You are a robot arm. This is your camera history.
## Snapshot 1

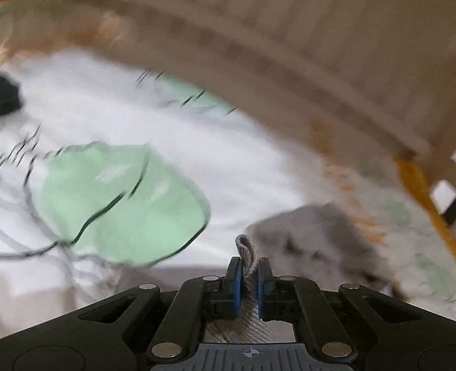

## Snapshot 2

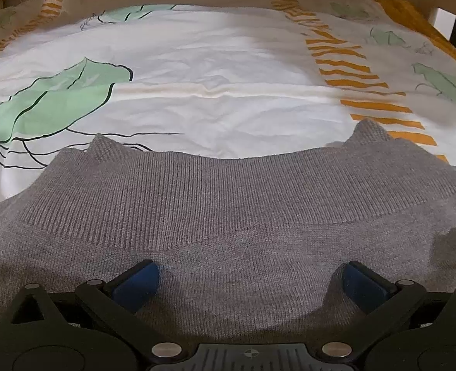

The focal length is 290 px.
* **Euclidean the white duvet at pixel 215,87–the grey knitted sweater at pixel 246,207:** 8.2in
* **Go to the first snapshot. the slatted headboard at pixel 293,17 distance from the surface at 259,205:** 32.2in
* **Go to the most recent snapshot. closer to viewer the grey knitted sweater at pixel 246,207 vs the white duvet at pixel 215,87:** The grey knitted sweater
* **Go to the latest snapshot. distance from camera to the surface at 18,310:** 2.5in
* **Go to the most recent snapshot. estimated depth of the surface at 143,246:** 4.9in
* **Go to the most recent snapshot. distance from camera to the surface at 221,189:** 6.0in
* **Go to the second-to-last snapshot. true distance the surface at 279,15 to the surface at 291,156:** 23.8in
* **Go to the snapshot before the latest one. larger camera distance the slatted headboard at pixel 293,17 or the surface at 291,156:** The slatted headboard at pixel 293,17
